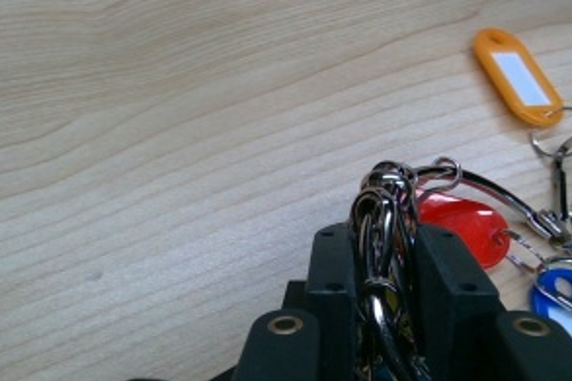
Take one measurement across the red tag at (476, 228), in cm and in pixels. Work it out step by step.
Actual size: about 2.5 cm
Endpoints: (431, 195), (506, 251)
Size in the image = sqrt((506 - 431)^2 + (251 - 195)^2) = 94 px
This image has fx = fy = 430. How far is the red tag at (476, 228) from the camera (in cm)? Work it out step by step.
Depth = focal length * actual size / size in the image = 430 * 2.5 / 94 = 11.4 cm
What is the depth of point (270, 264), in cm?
12.3
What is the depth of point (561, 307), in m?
0.119
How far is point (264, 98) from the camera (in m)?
0.146
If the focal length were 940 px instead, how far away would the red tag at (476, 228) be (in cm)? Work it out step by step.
Depth = focal length * actual size / size in the image = 940 * 2.5 / 94 = 25.0 cm
